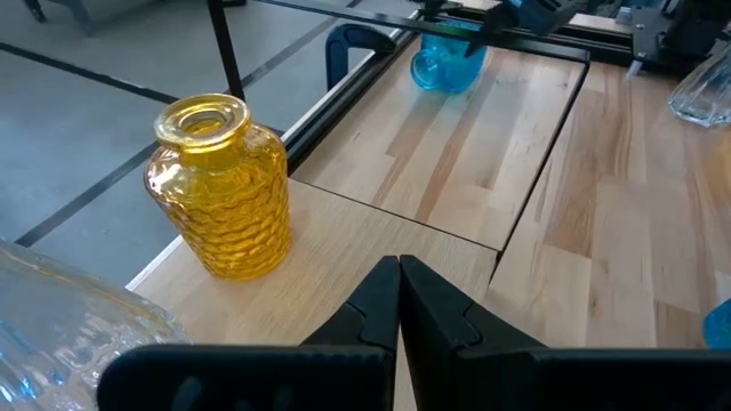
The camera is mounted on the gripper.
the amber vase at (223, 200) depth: 7.2 inches
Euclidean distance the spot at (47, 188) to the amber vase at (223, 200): 76.5 inches
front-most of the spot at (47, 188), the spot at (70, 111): The spot at (47, 188)
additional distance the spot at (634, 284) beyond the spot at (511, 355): 9.4 inches
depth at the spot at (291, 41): 103.2 inches
